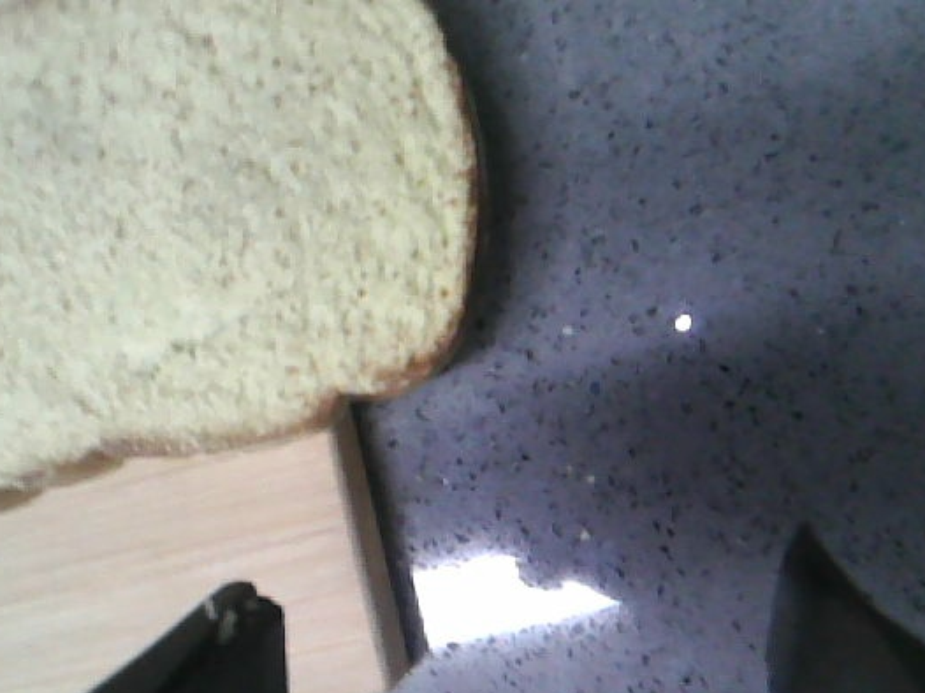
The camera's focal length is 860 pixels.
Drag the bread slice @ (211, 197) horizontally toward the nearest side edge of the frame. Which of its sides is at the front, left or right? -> left
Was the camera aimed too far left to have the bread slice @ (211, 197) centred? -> no
